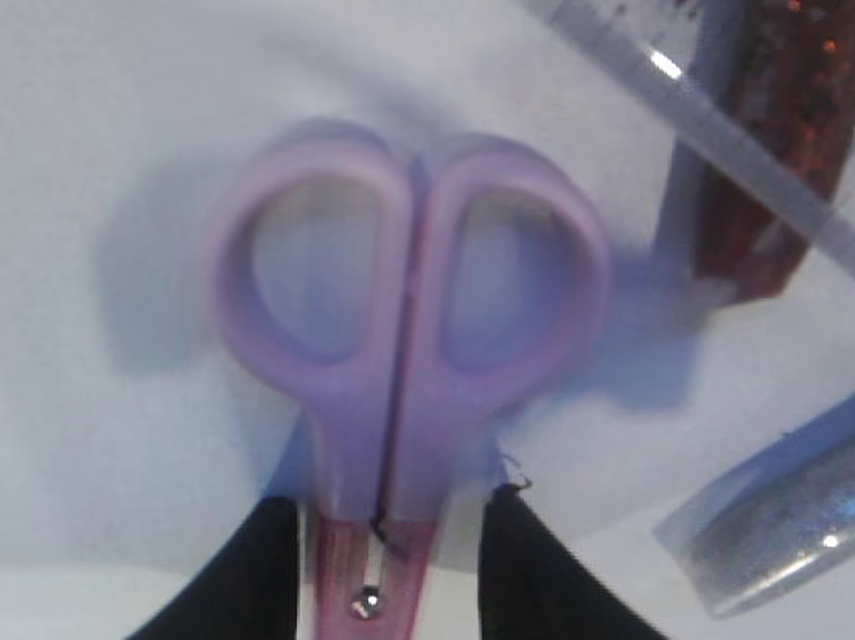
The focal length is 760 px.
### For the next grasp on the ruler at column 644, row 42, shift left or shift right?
right

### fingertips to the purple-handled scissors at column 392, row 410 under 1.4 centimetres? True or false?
False.

